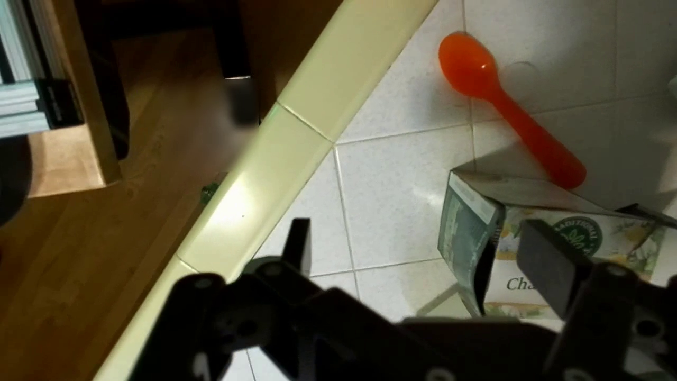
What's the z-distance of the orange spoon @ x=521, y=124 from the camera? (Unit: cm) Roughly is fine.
Maybe 30 cm.
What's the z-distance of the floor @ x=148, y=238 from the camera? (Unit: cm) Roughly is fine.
Maybe 132 cm.
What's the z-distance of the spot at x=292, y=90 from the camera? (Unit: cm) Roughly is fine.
Maybe 29 cm.
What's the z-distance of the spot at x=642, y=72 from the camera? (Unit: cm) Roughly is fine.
Maybe 29 cm.
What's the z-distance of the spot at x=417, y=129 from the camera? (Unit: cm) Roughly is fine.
Maybe 30 cm.
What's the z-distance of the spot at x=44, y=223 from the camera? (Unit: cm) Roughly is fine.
Maybe 131 cm.
